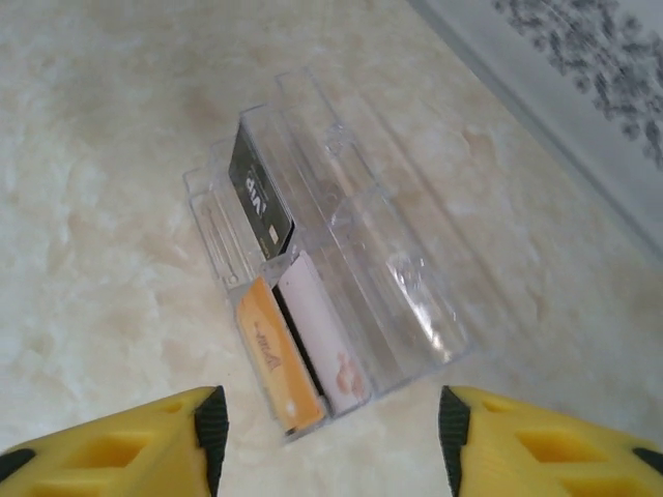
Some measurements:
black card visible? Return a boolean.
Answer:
true
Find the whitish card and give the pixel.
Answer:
<323, 337>
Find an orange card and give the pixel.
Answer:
<276, 359>
